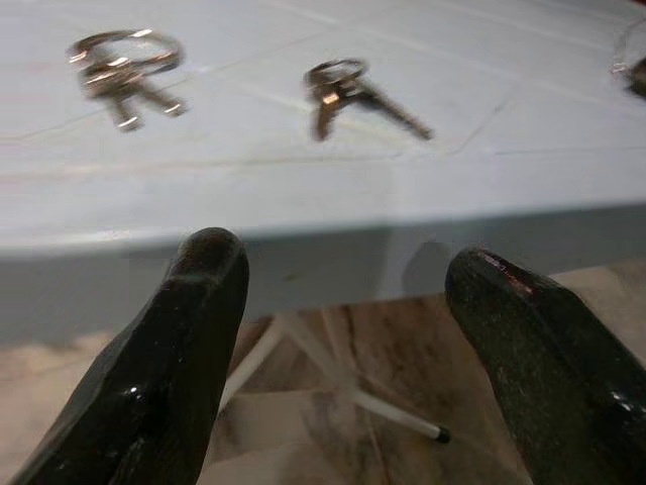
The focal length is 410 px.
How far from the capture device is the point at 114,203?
11.8cm

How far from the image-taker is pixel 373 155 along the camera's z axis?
15.5cm

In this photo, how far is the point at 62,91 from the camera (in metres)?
0.155

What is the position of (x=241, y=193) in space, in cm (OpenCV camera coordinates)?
(-2.7, -1.6, 12.9)

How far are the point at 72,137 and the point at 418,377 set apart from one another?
881 millimetres

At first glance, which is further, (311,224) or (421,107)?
(421,107)

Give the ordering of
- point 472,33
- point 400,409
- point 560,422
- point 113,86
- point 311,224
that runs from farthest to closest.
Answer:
point 400,409 → point 472,33 → point 113,86 → point 311,224 → point 560,422

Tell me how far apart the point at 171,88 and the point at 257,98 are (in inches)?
1.40

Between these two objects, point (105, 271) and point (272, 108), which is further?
point (272, 108)

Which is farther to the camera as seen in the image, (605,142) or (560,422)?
(605,142)

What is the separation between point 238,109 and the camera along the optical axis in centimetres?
16.3

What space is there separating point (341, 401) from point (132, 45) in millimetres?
796

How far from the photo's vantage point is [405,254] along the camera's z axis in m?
0.138

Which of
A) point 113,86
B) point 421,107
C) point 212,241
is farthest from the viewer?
point 421,107

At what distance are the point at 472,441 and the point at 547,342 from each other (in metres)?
0.900

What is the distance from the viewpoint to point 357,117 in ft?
0.561

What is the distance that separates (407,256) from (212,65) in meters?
0.127

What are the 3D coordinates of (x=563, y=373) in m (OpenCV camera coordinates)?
(0.035, 0.020, 0.061)

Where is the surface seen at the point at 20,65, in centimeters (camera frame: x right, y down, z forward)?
(-12.5, -7.2, 16.4)

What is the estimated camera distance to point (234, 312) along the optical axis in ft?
0.309

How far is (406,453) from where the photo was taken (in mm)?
807

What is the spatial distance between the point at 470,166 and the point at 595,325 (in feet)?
0.338

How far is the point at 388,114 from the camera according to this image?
17.7 cm
